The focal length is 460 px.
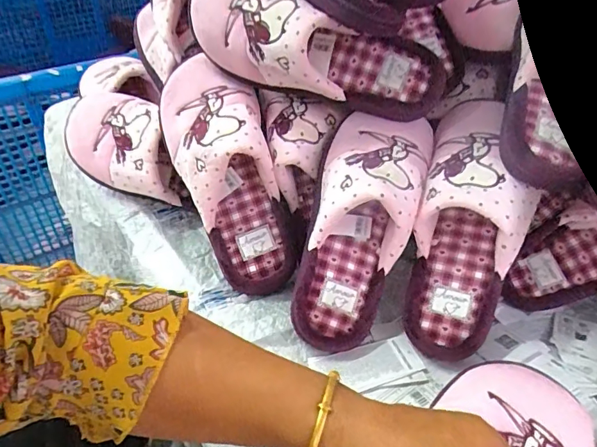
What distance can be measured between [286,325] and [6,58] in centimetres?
128.4

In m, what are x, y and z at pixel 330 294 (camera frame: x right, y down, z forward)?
(0.029, 0.064, 0.407)

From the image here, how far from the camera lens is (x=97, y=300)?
0.27m

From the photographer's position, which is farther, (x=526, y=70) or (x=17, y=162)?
(x=17, y=162)

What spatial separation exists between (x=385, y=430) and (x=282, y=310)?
194 mm

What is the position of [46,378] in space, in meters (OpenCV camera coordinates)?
(-0.144, 0.088, 0.259)

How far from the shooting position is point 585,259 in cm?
45.1

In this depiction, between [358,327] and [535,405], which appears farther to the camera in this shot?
[358,327]

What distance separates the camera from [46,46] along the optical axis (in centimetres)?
129.7

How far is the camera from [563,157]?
0.37 m

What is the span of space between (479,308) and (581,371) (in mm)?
112

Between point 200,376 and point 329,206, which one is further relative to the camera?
point 329,206

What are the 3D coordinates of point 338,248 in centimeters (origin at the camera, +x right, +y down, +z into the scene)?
(3.6, 2.3, 41.7)

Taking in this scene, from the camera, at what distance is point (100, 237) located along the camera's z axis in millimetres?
596

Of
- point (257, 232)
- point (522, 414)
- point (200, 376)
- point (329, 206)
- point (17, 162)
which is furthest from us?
point (17, 162)

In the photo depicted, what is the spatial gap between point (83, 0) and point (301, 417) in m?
1.44

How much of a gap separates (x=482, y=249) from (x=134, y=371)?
0.31 metres

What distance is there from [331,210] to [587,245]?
0.26 meters

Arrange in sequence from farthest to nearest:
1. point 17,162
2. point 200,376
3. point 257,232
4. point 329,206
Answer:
1. point 17,162
2. point 257,232
3. point 329,206
4. point 200,376

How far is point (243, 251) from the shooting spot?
449 mm

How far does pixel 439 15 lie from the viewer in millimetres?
464

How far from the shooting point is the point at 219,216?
45.2 centimetres

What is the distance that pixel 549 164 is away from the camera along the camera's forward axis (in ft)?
1.22
